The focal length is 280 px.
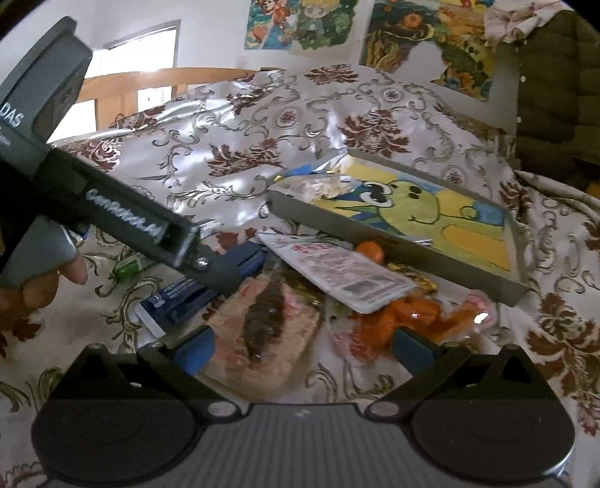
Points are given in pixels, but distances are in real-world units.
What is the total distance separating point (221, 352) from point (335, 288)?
105 mm

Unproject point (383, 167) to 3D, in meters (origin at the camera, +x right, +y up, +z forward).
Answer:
(0.158, 0.183, 0.511)

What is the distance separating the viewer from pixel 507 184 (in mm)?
504

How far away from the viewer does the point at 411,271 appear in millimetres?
294

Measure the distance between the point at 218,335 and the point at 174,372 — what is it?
0.419 feet

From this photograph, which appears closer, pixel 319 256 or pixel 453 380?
pixel 453 380

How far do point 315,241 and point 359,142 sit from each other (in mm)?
349

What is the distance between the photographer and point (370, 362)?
0.204m

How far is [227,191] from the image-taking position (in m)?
0.373

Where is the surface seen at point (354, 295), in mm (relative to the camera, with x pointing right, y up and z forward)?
(41, -28, 220)

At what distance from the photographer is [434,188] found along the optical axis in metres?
0.472

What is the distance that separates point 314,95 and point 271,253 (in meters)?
0.543

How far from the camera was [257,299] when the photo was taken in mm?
217

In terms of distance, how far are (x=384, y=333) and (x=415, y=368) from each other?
109 millimetres

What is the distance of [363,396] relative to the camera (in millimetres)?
175

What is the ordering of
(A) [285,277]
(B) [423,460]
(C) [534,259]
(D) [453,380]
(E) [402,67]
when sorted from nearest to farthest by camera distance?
(B) [423,460], (D) [453,380], (A) [285,277], (C) [534,259], (E) [402,67]

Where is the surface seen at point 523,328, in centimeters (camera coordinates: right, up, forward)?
(23.7, -7.3, 22.5)

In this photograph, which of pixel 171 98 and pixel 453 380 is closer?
pixel 453 380

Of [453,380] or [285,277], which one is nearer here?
[453,380]

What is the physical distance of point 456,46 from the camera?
0.699 m

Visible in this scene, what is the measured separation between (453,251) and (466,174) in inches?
10.73

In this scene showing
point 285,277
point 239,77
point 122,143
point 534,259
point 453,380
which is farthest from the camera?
point 239,77

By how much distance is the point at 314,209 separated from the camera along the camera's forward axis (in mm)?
343
